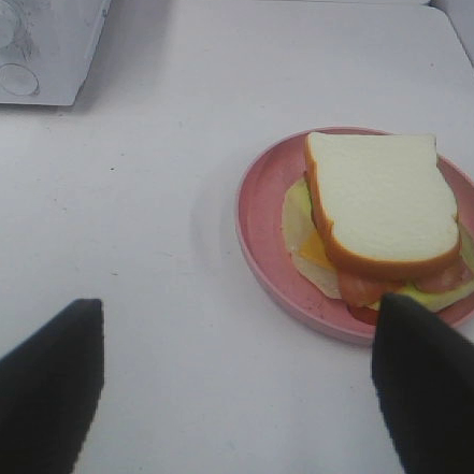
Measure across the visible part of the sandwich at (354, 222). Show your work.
Physical size: about 13.1 cm
Edge pixels: (281, 225), (459, 218)
Size in pixels = sqrt((459 - 281)^2 + (225 - 218)^2) = 178 px
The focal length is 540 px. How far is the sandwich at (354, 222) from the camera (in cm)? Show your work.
Depth = focal length * physical size / size in pixels = 540 * 13.1 / 178 = 39.7 cm
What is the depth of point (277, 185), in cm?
46.5
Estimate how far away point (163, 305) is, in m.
0.40
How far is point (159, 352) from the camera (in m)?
0.38
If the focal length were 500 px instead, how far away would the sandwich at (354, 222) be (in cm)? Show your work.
Depth = focal length * physical size / size in pixels = 500 * 13.1 / 178 = 36.8 cm
